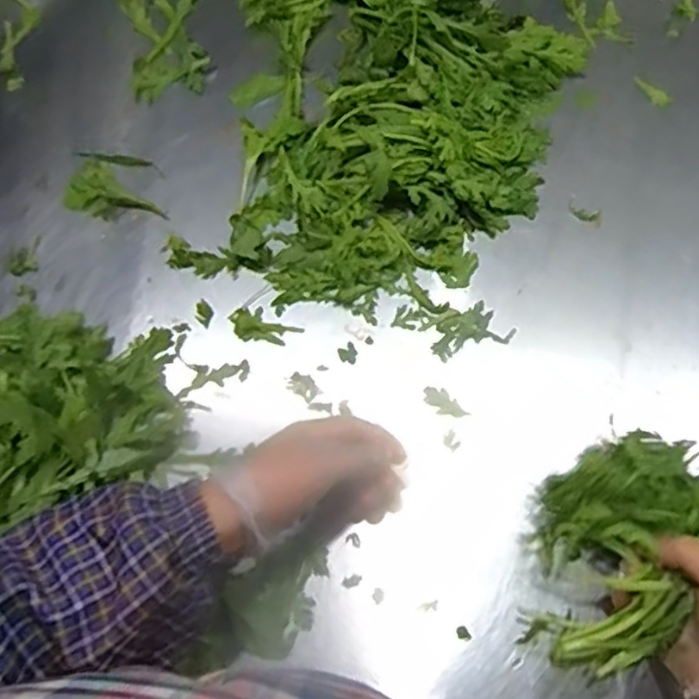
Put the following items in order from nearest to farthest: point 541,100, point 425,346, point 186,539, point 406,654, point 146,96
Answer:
point 186,539 → point 406,654 → point 425,346 → point 541,100 → point 146,96

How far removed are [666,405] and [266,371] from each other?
34.1 centimetres

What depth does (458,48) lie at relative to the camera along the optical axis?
0.646 m

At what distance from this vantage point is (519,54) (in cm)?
64.5

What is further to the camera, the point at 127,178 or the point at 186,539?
the point at 127,178

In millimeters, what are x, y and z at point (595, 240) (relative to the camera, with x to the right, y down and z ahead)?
(233, -103, 611)

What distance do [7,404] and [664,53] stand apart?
0.698 m

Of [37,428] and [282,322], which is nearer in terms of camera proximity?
[37,428]

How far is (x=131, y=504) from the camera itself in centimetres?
43.8

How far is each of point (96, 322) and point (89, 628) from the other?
29.0cm

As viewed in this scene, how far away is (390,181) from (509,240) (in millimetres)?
123

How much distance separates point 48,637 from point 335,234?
1.174 feet

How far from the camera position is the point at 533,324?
59.5 cm

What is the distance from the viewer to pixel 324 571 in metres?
0.553

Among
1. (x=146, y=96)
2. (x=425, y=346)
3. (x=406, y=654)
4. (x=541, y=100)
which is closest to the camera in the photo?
(x=406, y=654)

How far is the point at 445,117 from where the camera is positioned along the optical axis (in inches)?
24.30

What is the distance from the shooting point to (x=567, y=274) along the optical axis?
1.987 ft

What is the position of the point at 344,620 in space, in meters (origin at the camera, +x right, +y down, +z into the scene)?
(0.003, 0.193, 0.540)

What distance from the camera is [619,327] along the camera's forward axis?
58.5 cm

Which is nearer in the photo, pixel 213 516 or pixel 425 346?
pixel 213 516

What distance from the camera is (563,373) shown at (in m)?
0.578

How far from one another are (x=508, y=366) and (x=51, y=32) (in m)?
0.627

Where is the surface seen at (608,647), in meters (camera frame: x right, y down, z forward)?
(0.167, 0.187, 0.443)
